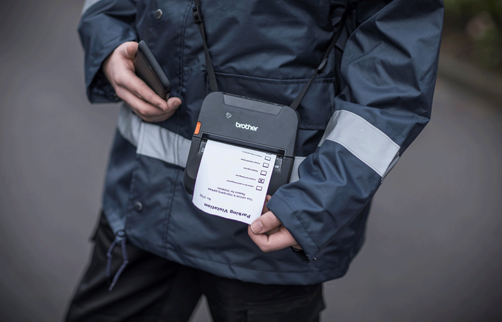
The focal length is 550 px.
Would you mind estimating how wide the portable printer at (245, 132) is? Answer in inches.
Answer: About 5.7 inches
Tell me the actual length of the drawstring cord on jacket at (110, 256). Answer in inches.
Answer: About 4.0 inches
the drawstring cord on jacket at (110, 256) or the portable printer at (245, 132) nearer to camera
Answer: The portable printer
